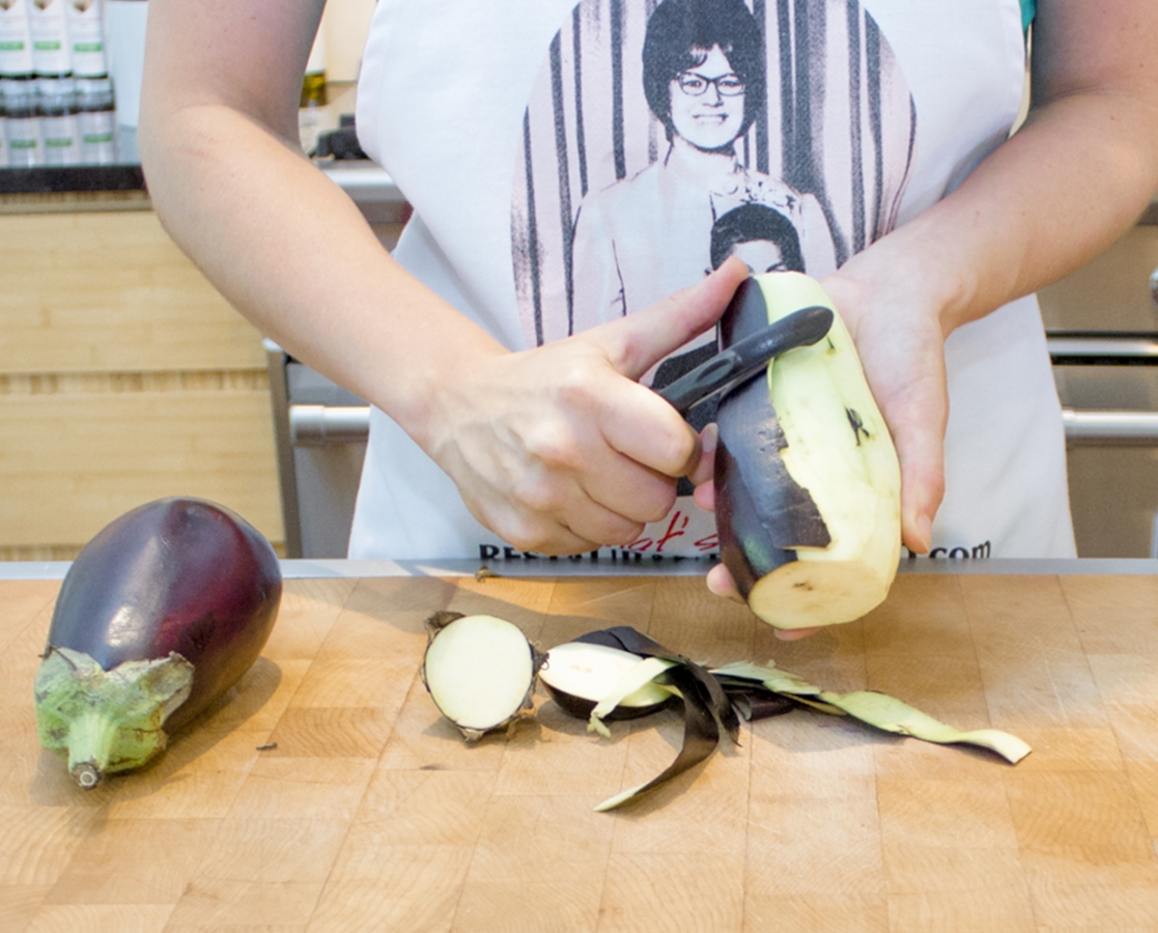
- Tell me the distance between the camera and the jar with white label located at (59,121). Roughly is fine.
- 1795 mm.
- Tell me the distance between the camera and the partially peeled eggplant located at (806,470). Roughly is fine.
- 820 mm.
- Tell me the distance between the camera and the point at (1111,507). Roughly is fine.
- 1656 mm.
